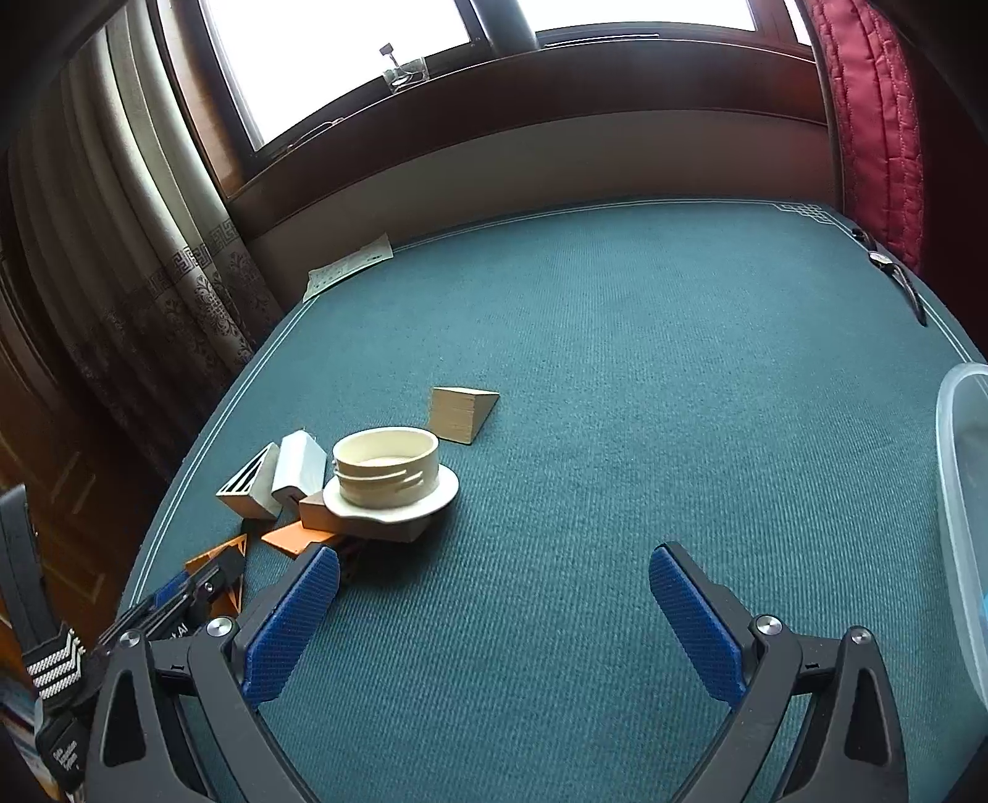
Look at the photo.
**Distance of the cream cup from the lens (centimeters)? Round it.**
15 centimetres

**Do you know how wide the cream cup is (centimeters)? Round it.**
5 centimetres

